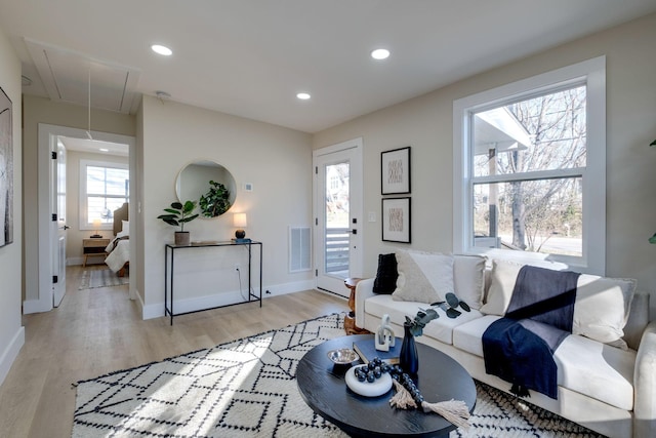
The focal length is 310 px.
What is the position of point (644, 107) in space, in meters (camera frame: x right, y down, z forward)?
(2.12, -0.75, 2.08)

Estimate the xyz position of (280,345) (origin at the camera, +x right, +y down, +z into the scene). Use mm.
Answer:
(-433, 1146, 2826)

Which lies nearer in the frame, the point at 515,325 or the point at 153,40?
the point at 515,325

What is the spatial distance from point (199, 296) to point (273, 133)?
2.45 m

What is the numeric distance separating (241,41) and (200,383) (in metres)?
2.54

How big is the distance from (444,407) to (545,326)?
49.6 inches

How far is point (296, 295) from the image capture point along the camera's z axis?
14.9 ft

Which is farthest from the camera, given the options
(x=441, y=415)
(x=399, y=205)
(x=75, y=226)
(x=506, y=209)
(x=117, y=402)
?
(x=75, y=226)

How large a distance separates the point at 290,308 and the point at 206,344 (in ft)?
4.15

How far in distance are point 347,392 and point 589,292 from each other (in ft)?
5.66

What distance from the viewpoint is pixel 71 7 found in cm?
202

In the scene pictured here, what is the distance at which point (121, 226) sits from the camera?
7.26 metres

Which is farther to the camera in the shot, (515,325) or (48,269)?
(48,269)

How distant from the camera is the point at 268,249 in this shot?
14.7ft

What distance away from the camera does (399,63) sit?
2.73 m

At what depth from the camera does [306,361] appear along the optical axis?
5.42 feet

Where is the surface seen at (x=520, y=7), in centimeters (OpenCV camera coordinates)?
(123, -135, 199)

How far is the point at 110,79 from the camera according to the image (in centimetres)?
306

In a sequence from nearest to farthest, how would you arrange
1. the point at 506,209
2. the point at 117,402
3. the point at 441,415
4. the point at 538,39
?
the point at 441,415 → the point at 117,402 → the point at 538,39 → the point at 506,209

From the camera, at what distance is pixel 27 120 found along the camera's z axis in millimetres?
3566

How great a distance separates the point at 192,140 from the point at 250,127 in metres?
0.84

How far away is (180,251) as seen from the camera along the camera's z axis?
375cm

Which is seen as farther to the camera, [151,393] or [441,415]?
[151,393]
